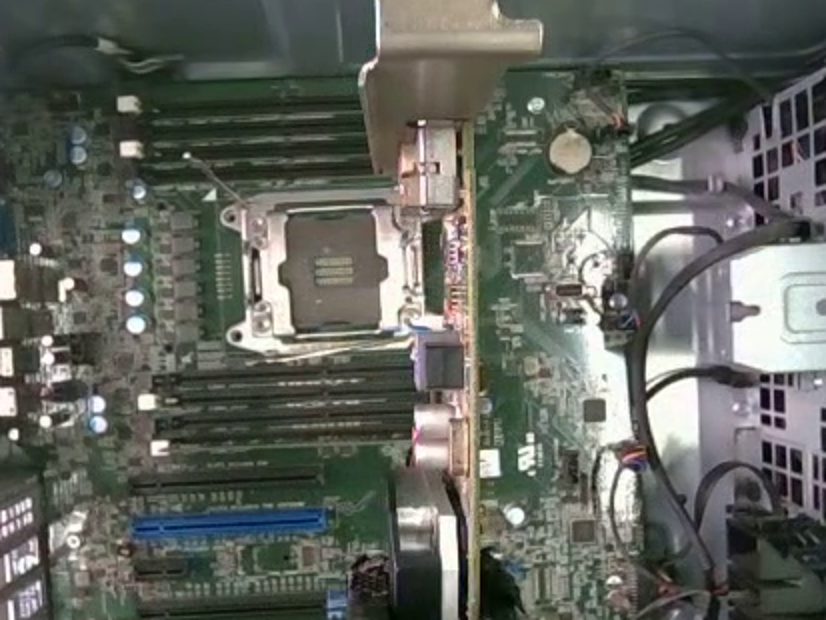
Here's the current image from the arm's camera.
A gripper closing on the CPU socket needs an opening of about eighty-two millimetres.
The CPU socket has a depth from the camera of three hundred sixty-eight millimetres.
